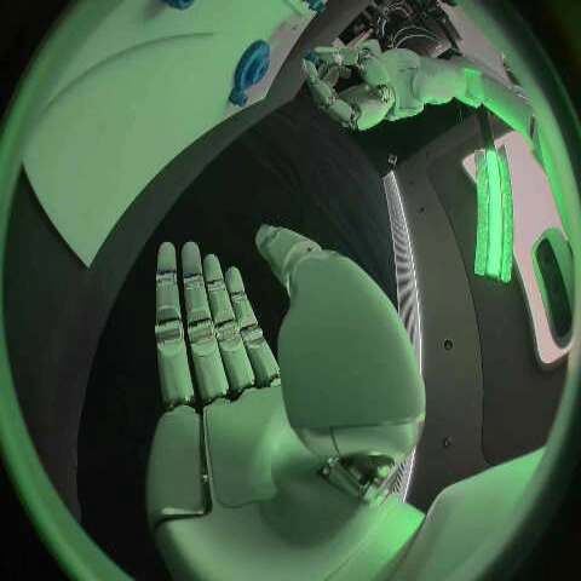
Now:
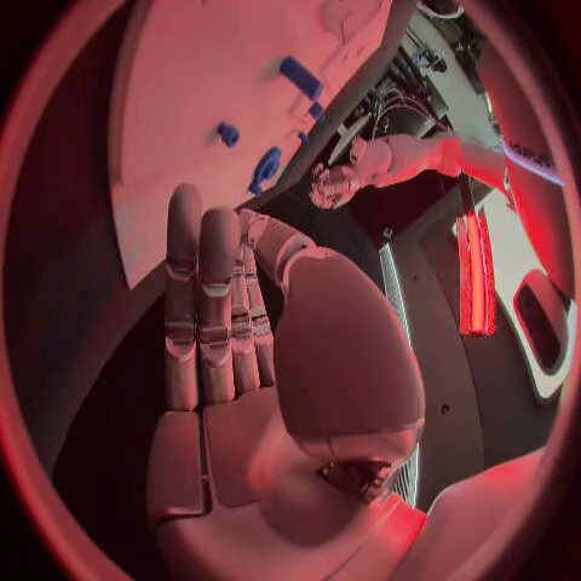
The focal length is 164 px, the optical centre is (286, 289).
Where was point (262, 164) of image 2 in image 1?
[243, 61]
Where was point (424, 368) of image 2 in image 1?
[428, 303]
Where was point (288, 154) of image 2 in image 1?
[279, 54]
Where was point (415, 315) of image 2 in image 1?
[421, 247]
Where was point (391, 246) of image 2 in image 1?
[396, 173]
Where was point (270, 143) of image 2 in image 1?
[253, 34]
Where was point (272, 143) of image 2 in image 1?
[256, 35]
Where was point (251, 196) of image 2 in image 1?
[234, 110]
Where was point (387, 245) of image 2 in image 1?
[392, 172]
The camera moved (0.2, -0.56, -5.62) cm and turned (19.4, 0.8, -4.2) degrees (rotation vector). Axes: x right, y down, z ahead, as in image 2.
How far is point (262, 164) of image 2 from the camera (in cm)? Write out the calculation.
In image 1: (243, 61)
Lens distortion: too large to triangulate
Depth by eye: about 24.7 cm
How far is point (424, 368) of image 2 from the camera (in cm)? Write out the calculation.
In image 1: (428, 303)
Lens distortion: too large to triangulate
Depth by eye: about 121.2 cm
